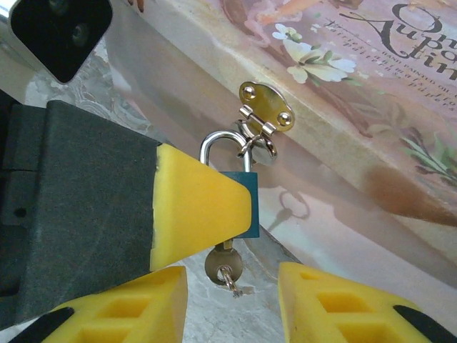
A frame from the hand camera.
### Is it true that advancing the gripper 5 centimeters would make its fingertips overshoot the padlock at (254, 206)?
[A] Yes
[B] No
A

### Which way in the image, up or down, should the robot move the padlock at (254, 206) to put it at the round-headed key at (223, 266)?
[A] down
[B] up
A

